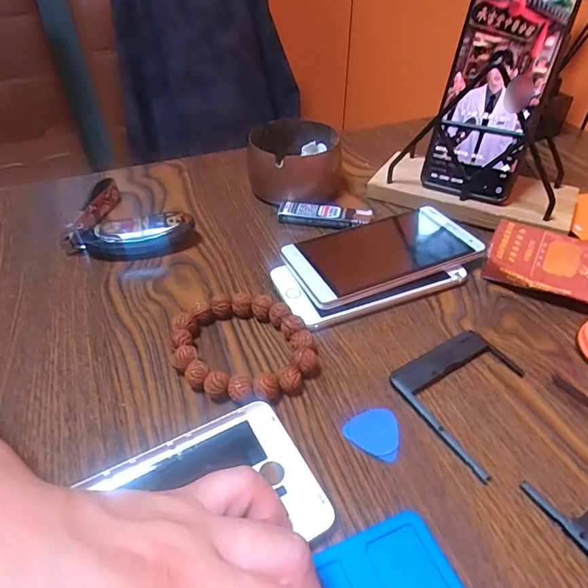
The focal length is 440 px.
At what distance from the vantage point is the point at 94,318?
0.30m

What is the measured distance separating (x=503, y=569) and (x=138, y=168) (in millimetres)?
447

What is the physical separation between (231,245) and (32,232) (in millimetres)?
177

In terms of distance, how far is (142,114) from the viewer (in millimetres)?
917

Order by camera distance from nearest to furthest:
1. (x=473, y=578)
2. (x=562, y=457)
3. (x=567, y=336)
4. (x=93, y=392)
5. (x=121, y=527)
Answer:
(x=121, y=527) < (x=473, y=578) < (x=562, y=457) < (x=93, y=392) < (x=567, y=336)

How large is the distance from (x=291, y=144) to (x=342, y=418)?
29.7 cm

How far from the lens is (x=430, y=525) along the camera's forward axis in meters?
0.20

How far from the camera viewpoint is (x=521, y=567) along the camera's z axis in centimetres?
19.0

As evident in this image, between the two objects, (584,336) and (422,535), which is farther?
(584,336)

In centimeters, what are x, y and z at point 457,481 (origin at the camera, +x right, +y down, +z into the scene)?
(8.1, 9.3, 21.8)

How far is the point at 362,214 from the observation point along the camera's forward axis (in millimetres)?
381

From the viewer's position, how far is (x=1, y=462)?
0.563ft

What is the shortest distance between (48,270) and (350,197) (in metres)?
0.27

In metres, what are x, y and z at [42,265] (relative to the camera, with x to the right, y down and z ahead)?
(-0.196, -0.022, 0.343)

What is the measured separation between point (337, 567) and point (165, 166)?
398 mm

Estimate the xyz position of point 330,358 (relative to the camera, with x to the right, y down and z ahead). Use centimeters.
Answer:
(2.3, 4.0, 27.4)

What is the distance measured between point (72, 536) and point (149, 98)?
2.952 ft

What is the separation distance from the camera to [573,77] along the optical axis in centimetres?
49.6

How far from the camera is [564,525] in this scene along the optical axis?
0.656 ft

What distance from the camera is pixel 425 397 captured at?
25.3cm

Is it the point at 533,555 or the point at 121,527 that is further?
the point at 533,555

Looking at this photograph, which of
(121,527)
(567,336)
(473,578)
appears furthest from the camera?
(567,336)

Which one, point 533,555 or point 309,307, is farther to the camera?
point 309,307
